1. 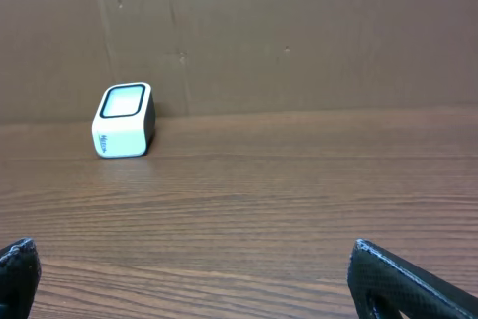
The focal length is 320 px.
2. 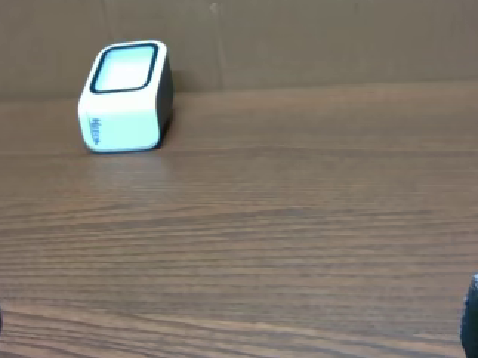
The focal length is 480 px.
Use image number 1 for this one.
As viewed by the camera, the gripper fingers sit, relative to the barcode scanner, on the right.
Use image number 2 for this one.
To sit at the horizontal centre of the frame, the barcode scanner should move right.
